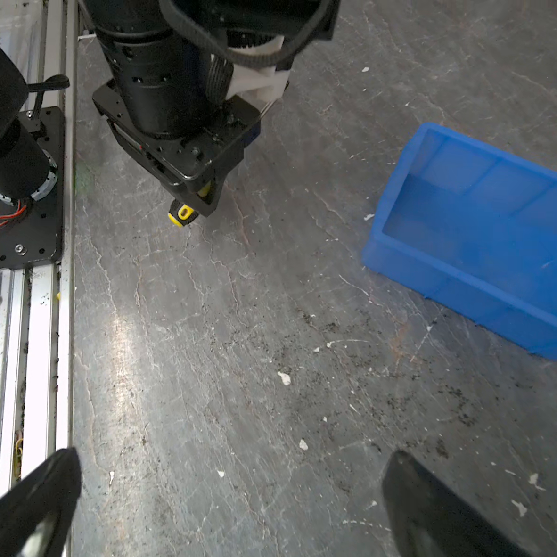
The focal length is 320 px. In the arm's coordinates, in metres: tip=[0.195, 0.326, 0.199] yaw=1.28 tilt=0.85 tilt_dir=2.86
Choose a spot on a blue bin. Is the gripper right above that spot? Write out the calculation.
Blue bin: pixel (507, 240)
Spot straight below the gripper: (237, 432)
Gap right in the image ≈ 0.271 m
Gap up in the image ≈ 0.162 m
Image right, in the arm's axes = (cos(yaw), sin(yaw)) = (cos(1.28), sin(1.28)) = (0.287, 0.958)
Image up, in the arm's axes = (-sin(yaw), cos(yaw)) = (-0.958, 0.287)
Move = gap right × image right + gap up × image up = 0.271 × (0.287, 0.958) + 0.162 × (-0.958, 0.287) = (-0.077, 0.306) m
Target = tip + move = (0.195, 0.326) + (-0.077, 0.306) = (0.118, 0.632) m
Length of the move = √((-0.077)² + 0.306²) = 0.316 m
Lined up (within 0.02 m)? 0.316 ≥ 0.02, so no
